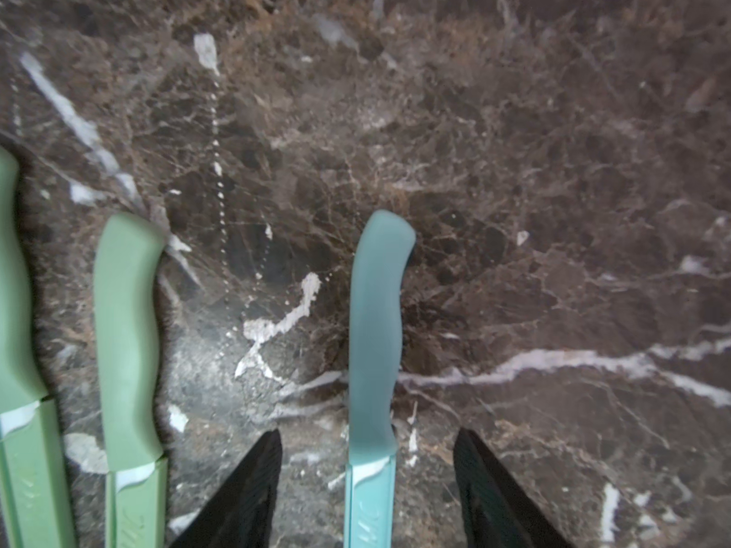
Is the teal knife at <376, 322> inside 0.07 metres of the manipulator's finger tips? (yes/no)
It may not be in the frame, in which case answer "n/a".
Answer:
Yes.
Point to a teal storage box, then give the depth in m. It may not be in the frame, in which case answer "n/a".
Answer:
n/a
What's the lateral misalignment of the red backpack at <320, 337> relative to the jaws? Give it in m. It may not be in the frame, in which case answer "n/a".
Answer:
n/a
